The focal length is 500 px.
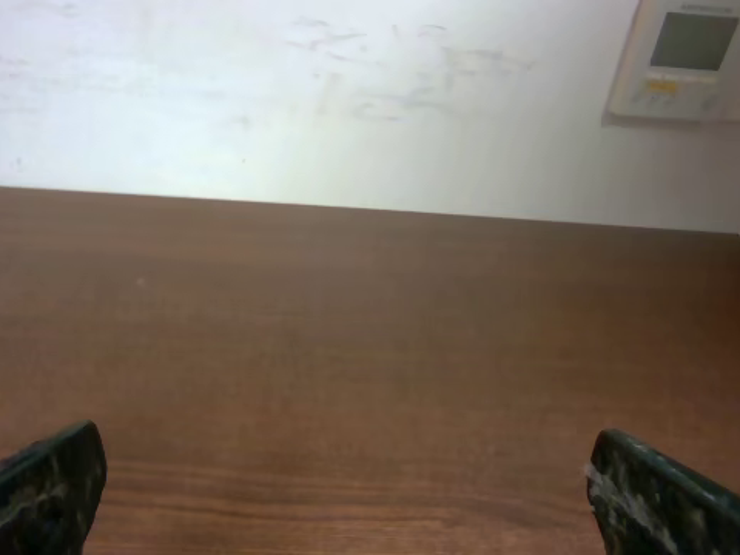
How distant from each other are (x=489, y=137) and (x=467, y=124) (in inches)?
1.26

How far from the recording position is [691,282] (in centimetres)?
54.7

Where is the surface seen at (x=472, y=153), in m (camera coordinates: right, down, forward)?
(0.122, -0.148, 0.602)

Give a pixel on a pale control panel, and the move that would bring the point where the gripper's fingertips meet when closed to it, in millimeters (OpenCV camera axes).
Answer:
(717, 57), offset (381, -273, 457)

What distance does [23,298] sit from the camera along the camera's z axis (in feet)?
1.31

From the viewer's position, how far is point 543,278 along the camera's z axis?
0.52 metres

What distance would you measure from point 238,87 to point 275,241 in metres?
0.18

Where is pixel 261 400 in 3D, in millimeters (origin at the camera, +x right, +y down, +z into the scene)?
(-73, 82, 334)

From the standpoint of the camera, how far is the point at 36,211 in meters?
0.54

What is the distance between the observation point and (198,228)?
1.765 ft

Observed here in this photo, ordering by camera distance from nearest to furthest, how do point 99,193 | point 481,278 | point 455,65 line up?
point 481,278, point 455,65, point 99,193

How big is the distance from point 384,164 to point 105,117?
324mm

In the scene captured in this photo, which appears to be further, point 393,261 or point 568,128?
point 568,128

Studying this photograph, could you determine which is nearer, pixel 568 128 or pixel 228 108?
pixel 228 108

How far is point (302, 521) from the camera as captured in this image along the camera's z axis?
262 mm

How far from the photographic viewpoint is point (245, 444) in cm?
30.0

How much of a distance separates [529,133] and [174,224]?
0.42m

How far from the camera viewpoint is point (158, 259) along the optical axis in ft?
1.56
